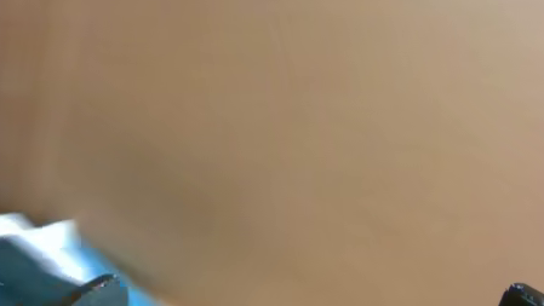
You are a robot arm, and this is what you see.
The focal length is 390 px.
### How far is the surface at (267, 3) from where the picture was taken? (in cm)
around 39.5 cm

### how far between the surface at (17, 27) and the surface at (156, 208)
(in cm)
around 27.1 cm

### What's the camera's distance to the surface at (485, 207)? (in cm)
around 46.5 cm

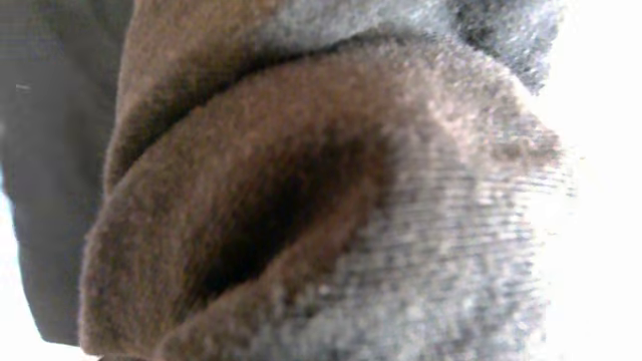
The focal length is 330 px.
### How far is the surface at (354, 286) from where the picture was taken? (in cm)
around 4.7 cm

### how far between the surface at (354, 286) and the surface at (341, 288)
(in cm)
around 0.2 cm

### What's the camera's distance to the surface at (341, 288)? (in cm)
around 4.7 cm

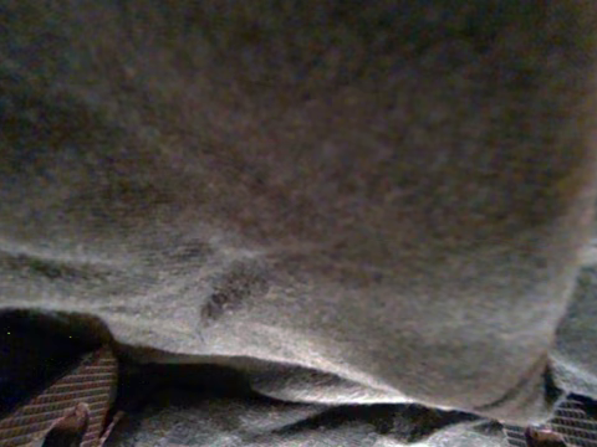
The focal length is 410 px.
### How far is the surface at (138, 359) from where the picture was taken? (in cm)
around 9.1 cm

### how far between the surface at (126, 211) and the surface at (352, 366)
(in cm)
around 4.8 cm

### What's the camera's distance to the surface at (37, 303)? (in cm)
around 7.3 cm

